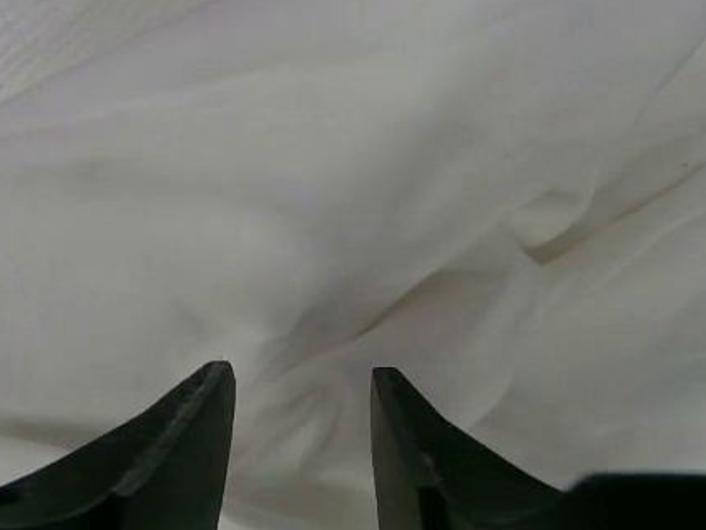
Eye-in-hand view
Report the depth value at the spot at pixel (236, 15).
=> roughly 16.8 cm
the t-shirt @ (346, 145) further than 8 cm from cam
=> yes
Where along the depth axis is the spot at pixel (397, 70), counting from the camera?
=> roughly 17.6 cm
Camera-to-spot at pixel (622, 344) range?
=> roughly 21.2 cm
